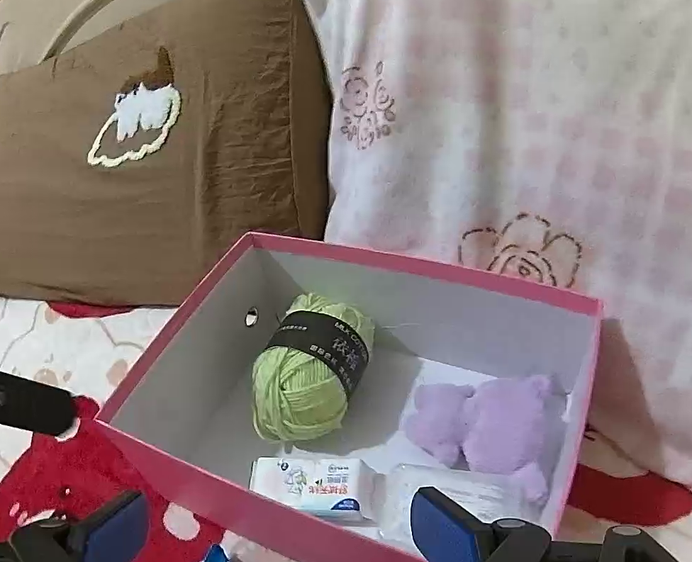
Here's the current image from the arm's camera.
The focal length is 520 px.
1. From the camera's point of view, how much farther is the surface at 57,85 than the surface at 198,250? A rough figure will do.
130 millimeters
2. please estimate depth for the surface at 456,289
A rough figure will do.
375 millimeters
3. What's the camera's distance to the surface at 171,265? A rough figure will do.
499 millimeters
4. Work out how far the surface at 249,287 is from the camera's viewpoint. A rough figure will do.
444 millimeters
5. Not the pixel distance, the real one: how far is the surface at 249,287 from the surface at 608,417? A rough figure will do.
308 millimeters
